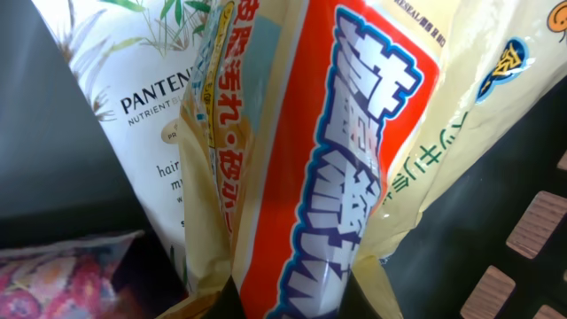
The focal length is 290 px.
Operator: What distance is the point at (61, 42) from the camera at in cm? Format: JSON
Robot: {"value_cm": 11.6}
Operator: What distance is the point at (152, 47) from the camera at in cm? Format: JSON
Robot: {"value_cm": 12.0}
Operator: What distance is the white Pantene pack at pixel (133, 105) from the camera at in cm? Format: JSON
Robot: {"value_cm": 12.4}
Operator: What distance is the point at (497, 189) from the camera at in cm? Format: JSON
Robot: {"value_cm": 14.0}
